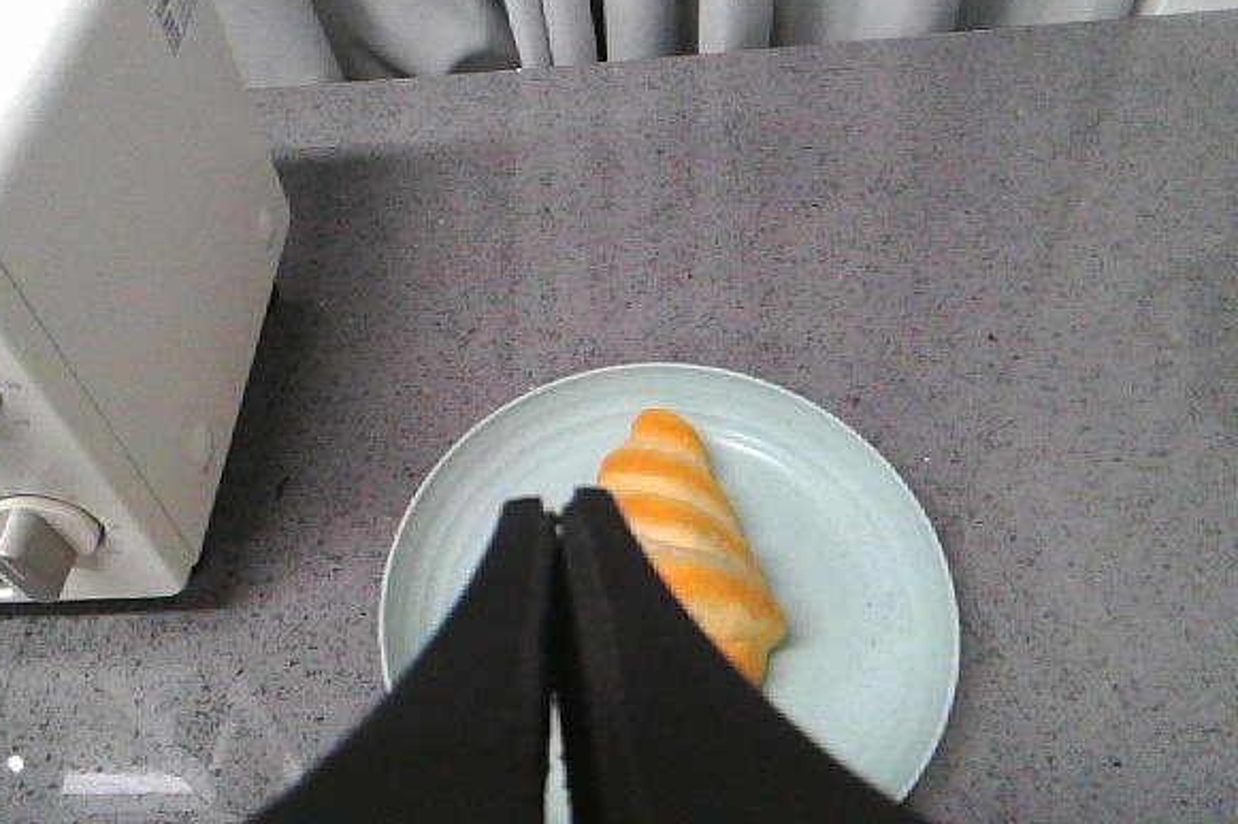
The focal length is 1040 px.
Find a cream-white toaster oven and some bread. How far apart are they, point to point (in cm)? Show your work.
Cream-white toaster oven: pixel (79, 205), depth ≈ 31.6 cm
Bread: pixel (668, 492), depth ≈ 37.7 cm
Difference across the image ≈ 20.8 cm
Depth difference = 37.7 − 31.6 = 6.1 cm
Straight-line distance = √(difference across the image² + depth difference²) = √(20.8² + 6.1²) = 21.7 cm
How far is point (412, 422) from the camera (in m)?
0.463
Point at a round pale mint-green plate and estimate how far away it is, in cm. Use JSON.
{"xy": [842, 537], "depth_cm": 40.1}
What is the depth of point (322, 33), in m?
0.650
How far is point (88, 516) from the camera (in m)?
0.344
